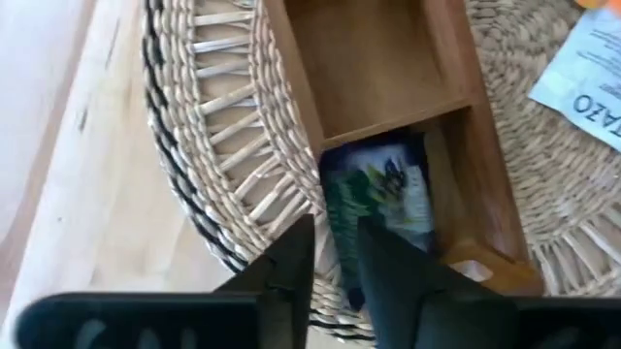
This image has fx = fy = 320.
shift to point the gripper at the brown wooden tray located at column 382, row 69 = 1 inch right, 2 inches up
forward distance from the fingertips along the approach axis to the brown wooden tray = 3 inches
